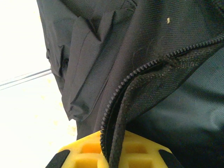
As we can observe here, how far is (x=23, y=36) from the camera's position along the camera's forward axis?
17.50 inches

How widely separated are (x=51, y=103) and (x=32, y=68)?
0.636 feet

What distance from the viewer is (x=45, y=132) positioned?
0.631 metres

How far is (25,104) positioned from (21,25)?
0.386 metres

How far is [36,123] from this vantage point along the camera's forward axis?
631 millimetres

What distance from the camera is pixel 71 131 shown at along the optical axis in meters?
0.681

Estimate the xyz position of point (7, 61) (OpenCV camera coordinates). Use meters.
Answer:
(-0.402, -0.081, 0.513)

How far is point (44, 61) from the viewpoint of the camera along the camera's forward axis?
652 millimetres

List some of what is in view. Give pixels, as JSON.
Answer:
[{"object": "zipper tape", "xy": [119, 115]}]

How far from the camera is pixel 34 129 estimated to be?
620 mm

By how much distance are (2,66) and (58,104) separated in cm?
28.8

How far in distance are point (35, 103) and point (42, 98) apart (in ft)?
0.121

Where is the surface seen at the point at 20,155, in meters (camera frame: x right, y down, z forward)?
(-0.388, 0.303, 0.567)

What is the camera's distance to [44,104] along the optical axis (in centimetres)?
67.4

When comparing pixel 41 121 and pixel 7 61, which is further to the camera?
pixel 41 121

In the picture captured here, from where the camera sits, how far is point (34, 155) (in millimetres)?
585

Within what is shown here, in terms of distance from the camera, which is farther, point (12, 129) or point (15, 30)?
point (12, 129)

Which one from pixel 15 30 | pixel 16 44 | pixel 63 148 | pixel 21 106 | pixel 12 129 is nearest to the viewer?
pixel 63 148
